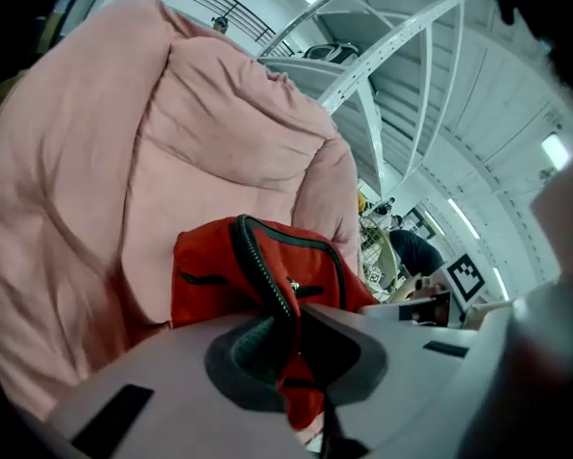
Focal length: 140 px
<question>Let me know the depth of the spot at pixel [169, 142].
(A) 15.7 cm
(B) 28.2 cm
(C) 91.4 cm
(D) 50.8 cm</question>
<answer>(A) 15.7 cm</answer>
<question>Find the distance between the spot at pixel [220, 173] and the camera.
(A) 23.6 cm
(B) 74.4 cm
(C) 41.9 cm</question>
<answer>(A) 23.6 cm</answer>
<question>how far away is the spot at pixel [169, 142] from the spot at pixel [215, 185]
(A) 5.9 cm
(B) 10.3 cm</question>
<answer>(B) 10.3 cm</answer>
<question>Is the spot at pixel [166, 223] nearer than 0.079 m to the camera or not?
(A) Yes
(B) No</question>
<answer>(B) No</answer>
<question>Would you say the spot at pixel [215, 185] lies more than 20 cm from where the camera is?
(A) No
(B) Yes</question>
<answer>(B) Yes</answer>
